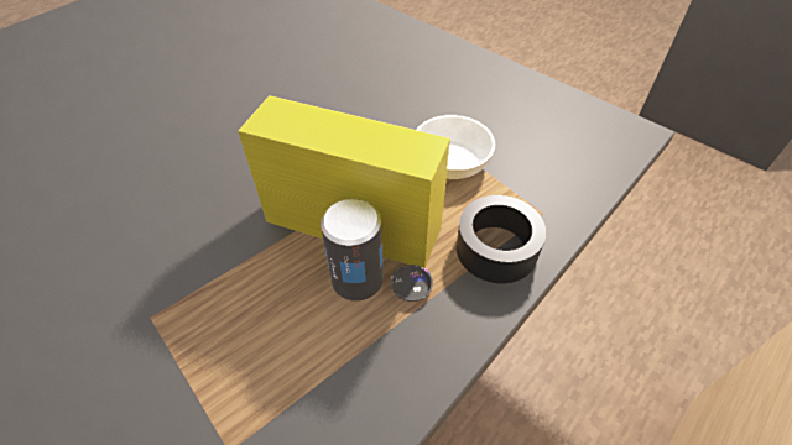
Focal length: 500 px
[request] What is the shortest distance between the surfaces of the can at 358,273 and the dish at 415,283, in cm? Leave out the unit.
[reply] 1
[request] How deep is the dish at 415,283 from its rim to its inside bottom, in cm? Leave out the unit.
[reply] 1
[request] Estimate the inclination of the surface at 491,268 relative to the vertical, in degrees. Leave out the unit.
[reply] 0
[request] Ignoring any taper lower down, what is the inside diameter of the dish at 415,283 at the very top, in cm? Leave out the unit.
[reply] 5
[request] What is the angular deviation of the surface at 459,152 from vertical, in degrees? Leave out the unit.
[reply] 90
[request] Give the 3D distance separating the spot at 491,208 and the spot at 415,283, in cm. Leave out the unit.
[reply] 14
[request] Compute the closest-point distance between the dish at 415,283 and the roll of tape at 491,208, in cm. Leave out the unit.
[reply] 5
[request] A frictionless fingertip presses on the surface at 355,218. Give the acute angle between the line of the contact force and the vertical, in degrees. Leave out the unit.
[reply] 0
